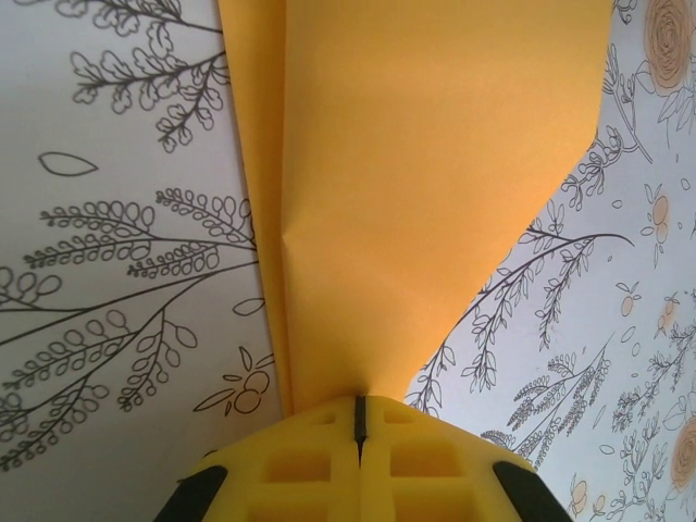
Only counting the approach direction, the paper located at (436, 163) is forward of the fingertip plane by 1cm.
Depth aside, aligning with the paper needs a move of 1cm to the right and 5cm up.
